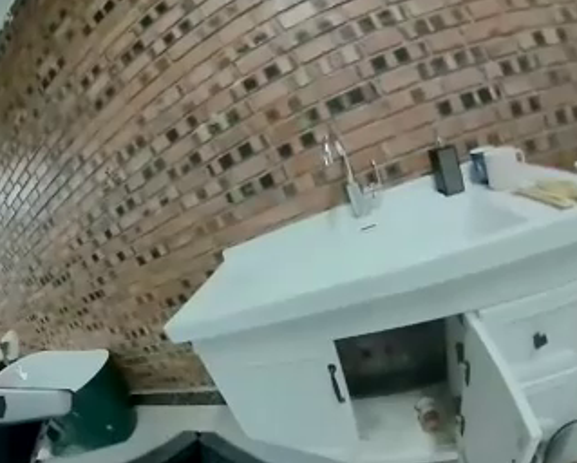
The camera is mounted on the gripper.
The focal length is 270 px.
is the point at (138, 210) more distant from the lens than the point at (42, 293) No
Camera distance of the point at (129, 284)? 115.7 centimeters
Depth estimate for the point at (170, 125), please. 93.6 centimeters
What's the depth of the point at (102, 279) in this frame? 117.3 centimeters
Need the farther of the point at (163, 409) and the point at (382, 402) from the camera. The point at (163, 409)
